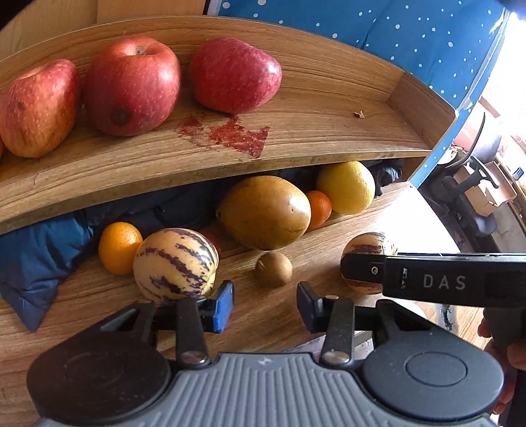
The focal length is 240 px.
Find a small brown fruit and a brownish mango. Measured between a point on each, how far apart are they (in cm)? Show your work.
Small brown fruit: pixel (273, 270), depth ≈ 17.2 cm
Brownish mango: pixel (265, 212), depth ≈ 16.3 cm
Offset in the image plane ≈ 4.1 cm
Depth offset = 17.2 - 16.3 = 0.9 cm
Straight-line distance = √(offset in the image plane² + depth offset²) = √(4.1² + 0.9²) = 4.2 cm
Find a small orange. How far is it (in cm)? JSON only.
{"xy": [119, 242], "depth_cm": 13.3}
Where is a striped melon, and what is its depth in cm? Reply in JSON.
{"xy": [176, 263], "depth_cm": 11.8}
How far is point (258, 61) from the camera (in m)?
0.136
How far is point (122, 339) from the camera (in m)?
0.060
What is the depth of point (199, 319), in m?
0.083
